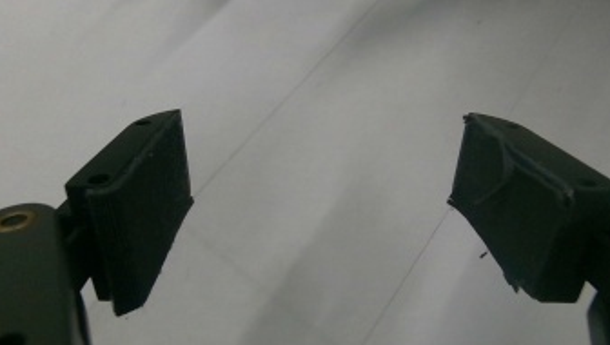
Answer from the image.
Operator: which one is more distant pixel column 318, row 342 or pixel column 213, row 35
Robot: Pixel column 213, row 35.
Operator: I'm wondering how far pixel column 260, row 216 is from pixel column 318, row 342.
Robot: 55 mm.
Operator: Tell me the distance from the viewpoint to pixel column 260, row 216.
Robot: 168 mm.
